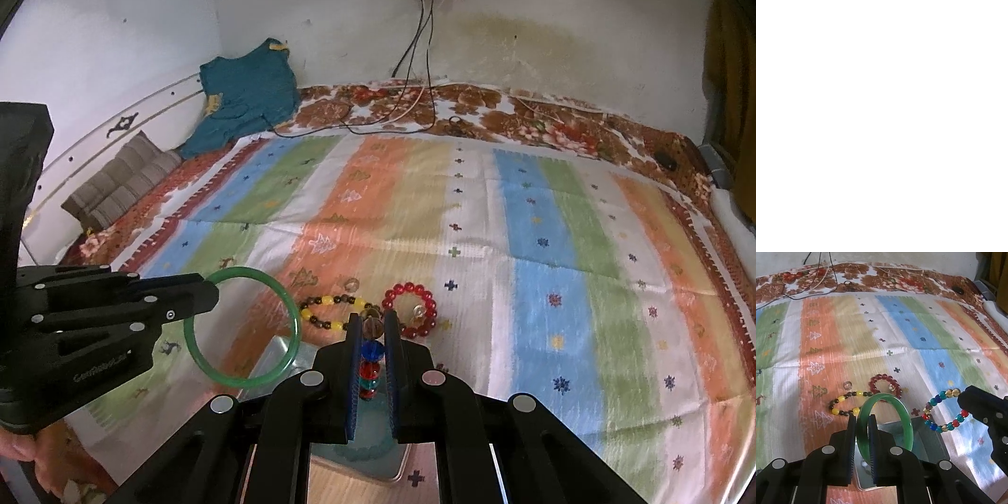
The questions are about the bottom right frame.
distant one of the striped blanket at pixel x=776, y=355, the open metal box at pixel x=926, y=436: the striped blanket
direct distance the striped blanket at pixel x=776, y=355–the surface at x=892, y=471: 0.42 metres
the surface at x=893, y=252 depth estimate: 0.81 metres
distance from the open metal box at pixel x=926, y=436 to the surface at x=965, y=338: 0.48 metres
